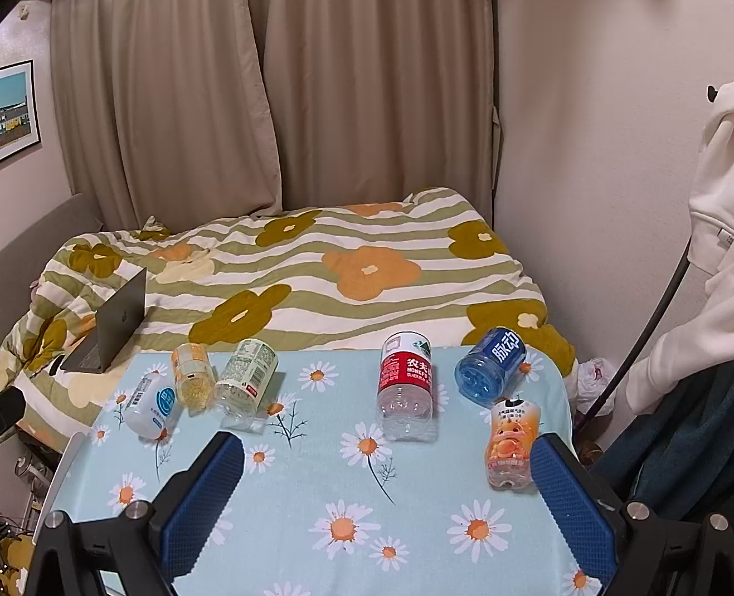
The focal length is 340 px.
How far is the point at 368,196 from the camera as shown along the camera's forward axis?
5.255 feet

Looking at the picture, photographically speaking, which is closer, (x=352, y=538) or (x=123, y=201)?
(x=352, y=538)

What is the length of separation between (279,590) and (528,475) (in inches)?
10.51

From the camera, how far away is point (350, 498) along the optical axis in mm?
308

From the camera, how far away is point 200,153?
137.7 centimetres

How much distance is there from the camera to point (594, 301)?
77.5cm

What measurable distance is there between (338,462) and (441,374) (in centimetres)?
18.3

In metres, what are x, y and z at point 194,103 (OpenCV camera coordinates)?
(-0.793, -0.918, 1.245)

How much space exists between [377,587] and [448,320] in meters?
0.514

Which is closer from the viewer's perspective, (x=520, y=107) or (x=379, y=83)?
(x=520, y=107)

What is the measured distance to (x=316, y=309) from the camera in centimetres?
84.7

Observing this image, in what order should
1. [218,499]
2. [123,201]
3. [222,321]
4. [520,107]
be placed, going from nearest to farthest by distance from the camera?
[218,499], [222,321], [520,107], [123,201]

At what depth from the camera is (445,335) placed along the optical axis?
0.639 metres

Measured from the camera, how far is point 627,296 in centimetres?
63.5

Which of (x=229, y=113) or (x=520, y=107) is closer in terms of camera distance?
(x=520, y=107)

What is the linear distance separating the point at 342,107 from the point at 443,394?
4.499ft

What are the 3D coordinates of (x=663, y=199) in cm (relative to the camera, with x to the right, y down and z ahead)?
(59.4, -22.7, 48.1)

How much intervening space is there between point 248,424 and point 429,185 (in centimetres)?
148.0

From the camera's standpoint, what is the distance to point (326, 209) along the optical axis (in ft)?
4.428

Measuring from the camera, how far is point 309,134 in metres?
1.443

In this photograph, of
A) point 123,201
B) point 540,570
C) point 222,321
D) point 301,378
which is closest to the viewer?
point 540,570

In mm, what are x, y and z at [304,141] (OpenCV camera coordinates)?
(-294, -728, 1454)

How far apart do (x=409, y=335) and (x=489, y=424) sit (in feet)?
0.488
